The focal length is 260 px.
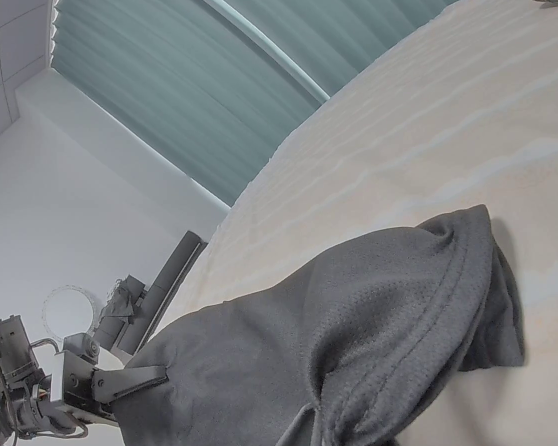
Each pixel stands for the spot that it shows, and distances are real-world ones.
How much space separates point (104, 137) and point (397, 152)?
9.513ft

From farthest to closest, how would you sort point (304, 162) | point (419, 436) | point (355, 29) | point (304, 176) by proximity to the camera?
point (355, 29), point (304, 162), point (304, 176), point (419, 436)

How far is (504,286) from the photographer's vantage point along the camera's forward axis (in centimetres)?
6.6

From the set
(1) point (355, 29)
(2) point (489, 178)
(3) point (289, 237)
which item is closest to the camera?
(2) point (489, 178)

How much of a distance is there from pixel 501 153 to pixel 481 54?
0.724 feet

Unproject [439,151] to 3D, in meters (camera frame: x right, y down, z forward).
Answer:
(0.117, -0.058, 0.171)

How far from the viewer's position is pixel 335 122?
1.946ft

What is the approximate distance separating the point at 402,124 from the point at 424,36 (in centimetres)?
57.5

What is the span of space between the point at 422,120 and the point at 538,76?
116mm

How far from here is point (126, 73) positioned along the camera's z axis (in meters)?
1.948

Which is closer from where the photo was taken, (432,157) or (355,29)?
(432,157)

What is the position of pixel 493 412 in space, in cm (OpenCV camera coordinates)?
(6.6, 5.8, 5.0)

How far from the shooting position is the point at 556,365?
4.2 cm

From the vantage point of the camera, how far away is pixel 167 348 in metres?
0.209

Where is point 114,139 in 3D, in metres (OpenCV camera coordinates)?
(-1.615, -0.842, 2.378)

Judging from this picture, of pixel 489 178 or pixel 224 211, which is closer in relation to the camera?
pixel 489 178

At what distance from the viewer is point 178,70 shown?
1.789 metres

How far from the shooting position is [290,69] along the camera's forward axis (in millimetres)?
1496

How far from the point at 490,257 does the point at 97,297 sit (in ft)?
8.576

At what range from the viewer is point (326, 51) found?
1.351 meters

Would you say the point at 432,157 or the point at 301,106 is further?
the point at 301,106

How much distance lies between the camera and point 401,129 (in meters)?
0.258

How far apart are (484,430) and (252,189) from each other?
1.006 meters
